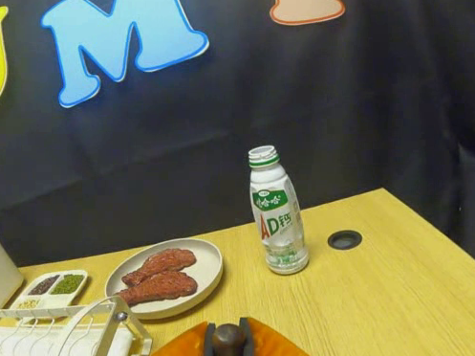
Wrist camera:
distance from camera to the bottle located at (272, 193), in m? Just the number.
0.354
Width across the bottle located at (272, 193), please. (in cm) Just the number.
5.5
